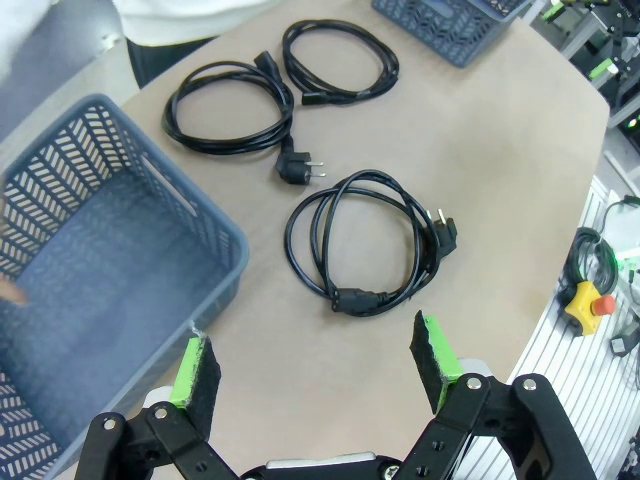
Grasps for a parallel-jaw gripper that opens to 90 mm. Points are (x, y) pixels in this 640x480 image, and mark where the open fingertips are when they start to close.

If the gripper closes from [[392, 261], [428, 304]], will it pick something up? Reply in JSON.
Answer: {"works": true}

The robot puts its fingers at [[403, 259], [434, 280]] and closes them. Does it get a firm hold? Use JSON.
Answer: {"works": true}

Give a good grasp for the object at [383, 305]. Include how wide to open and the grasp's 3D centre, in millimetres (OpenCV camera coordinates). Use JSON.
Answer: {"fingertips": [[398, 263], [427, 294]], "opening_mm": 49, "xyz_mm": [101, 37, 394]}

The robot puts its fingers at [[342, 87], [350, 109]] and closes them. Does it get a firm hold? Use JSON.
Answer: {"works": true}

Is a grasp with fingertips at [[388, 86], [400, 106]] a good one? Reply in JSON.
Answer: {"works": false, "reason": "finger_hits_object"}

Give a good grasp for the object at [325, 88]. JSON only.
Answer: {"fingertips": [[373, 71], [402, 81]]}

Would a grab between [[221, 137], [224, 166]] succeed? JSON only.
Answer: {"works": true}

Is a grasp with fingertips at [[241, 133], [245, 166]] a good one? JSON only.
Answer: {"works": true}

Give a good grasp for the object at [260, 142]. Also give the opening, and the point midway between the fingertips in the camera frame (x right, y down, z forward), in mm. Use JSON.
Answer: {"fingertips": [[264, 126], [300, 124]], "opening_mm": 45, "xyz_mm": [-48, -146, 422]}

